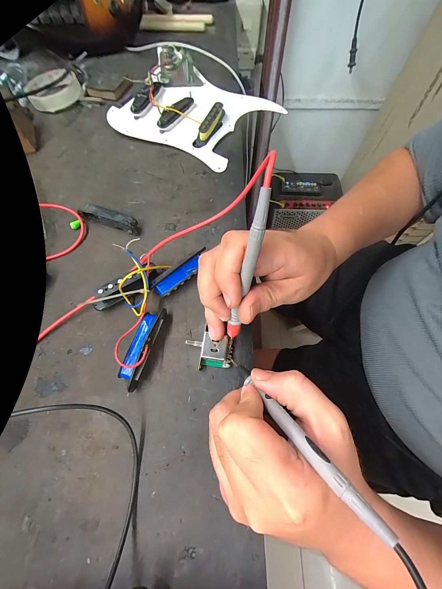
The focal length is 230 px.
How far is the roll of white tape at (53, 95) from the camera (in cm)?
38.7
